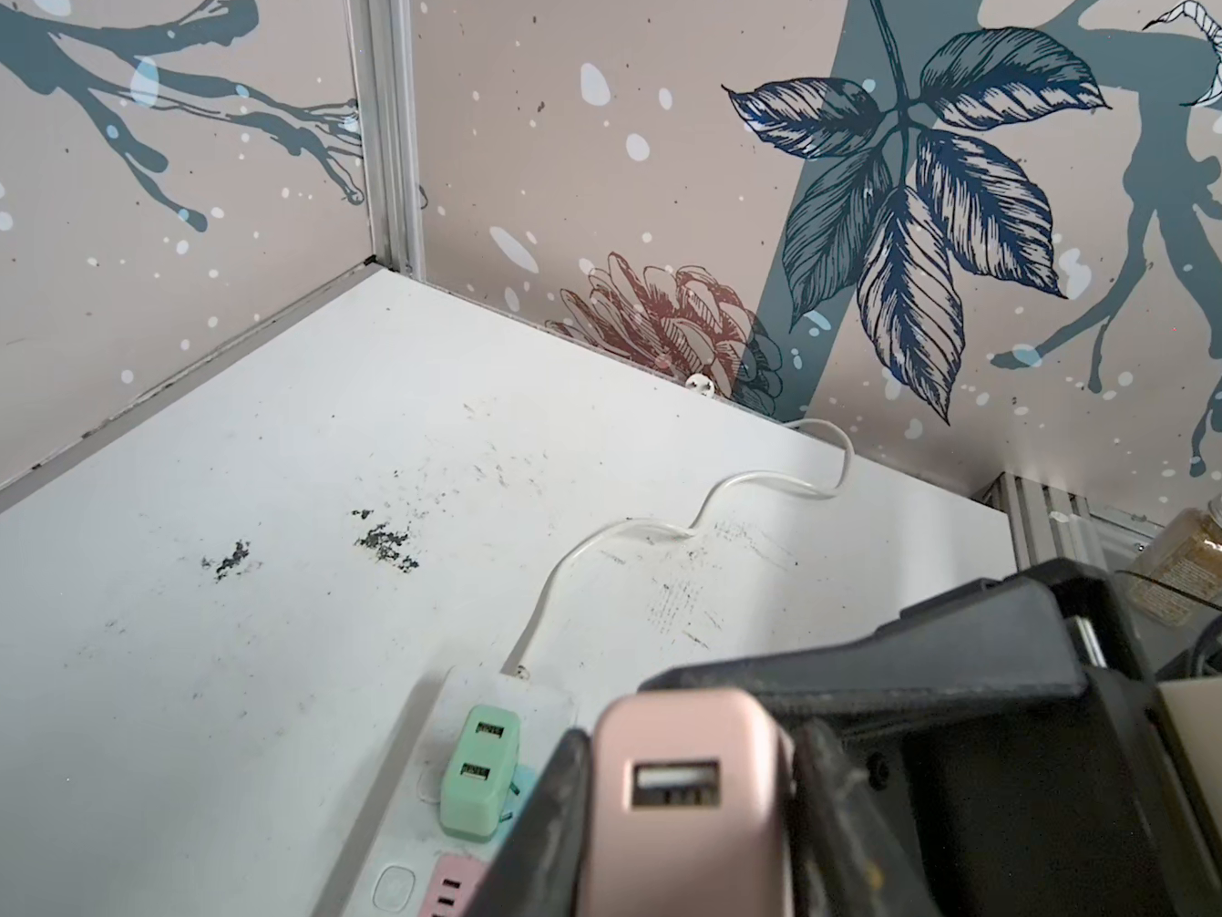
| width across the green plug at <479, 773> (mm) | 30 |
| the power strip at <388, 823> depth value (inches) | 11.7 |
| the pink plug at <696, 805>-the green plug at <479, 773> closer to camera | pink plug |
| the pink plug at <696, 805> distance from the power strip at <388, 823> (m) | 0.298 |
